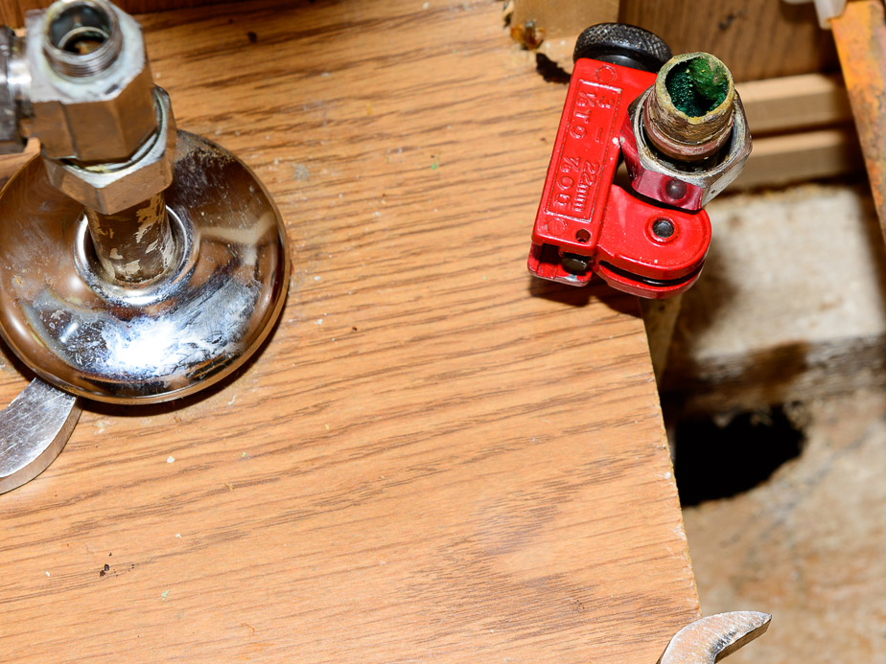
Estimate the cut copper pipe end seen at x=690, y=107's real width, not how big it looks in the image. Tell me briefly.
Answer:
Looks like 1.6 centimeters.
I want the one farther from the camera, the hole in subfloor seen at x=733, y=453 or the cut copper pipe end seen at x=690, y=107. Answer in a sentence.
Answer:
That's the hole in subfloor.
